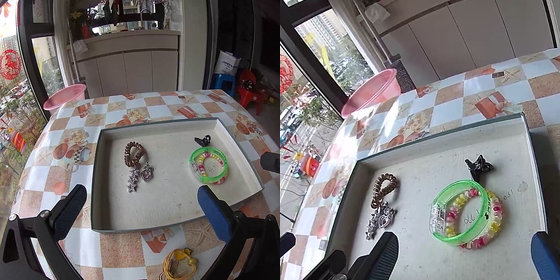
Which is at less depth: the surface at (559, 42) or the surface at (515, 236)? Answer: The surface at (515, 236).
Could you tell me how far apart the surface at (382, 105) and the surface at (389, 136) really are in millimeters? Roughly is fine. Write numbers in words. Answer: One hundred seventy-two millimetres.
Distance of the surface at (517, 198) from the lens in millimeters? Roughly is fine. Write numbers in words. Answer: Two hundred nine millimetres.
